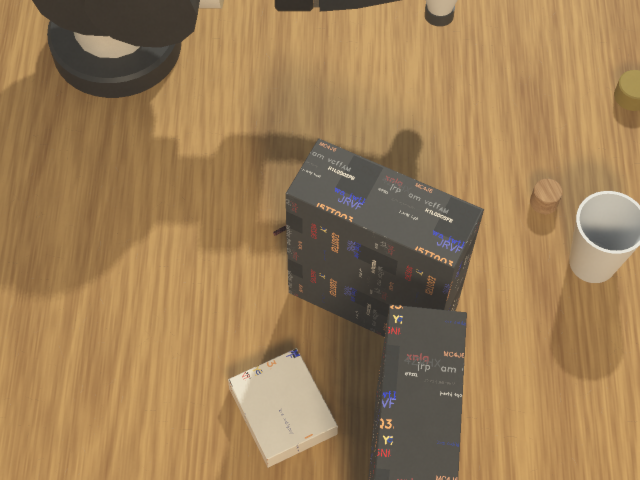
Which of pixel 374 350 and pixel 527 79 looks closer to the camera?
pixel 374 350

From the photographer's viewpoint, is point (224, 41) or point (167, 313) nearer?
point (167, 313)

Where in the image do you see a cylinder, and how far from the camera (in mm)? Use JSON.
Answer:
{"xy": [546, 196], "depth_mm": 1170}

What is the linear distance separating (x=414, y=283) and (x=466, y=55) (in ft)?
1.255

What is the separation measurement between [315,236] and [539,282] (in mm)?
267

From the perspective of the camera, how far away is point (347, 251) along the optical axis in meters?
1.006

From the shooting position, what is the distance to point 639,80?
1239mm

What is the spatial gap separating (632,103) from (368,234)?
0.426 metres

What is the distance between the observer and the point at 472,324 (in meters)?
1.131

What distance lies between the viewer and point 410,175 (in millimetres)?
1209

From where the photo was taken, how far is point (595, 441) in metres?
1.077

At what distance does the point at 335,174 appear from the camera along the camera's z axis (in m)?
0.980

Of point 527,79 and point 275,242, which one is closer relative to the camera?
point 275,242

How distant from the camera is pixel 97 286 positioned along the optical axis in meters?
1.146

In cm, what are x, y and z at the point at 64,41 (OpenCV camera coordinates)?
(-27.4, -21.3, 124.2)

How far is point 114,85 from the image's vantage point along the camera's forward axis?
122.6cm

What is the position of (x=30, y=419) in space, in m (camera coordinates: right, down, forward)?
(-0.270, 0.167, 1.081)

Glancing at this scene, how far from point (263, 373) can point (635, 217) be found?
383 millimetres
